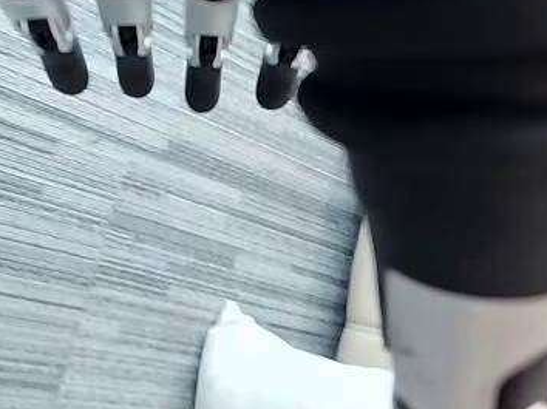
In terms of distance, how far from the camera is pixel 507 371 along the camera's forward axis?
0.072m

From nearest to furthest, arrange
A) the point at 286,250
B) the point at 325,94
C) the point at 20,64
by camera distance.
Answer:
the point at 325,94
the point at 20,64
the point at 286,250

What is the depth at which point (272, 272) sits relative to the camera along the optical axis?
64.9cm

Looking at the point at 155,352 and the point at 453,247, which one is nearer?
the point at 453,247

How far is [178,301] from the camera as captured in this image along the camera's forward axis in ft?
1.846

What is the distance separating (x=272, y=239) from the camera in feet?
2.138

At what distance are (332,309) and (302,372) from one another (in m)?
0.206

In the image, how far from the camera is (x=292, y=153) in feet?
2.223

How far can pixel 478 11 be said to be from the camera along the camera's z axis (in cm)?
4.8

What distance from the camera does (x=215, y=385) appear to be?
55.5cm

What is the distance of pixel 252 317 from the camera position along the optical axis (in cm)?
62.8

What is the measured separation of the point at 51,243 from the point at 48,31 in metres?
0.397

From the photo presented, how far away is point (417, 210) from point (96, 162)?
1.641ft

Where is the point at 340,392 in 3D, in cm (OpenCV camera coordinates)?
(6.3, 18.4, 47.5)

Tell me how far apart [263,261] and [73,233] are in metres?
0.259

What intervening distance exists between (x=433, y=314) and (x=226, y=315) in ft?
1.817

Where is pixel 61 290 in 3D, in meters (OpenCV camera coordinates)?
(-0.231, 0.095, 0.482)

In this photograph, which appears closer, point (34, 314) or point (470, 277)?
point (470, 277)

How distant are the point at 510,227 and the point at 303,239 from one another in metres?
0.624

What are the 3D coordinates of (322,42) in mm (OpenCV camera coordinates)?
(6, -20, 58)

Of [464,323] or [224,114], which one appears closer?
[464,323]

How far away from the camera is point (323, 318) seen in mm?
700

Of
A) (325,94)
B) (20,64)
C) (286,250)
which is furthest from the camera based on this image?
(286,250)
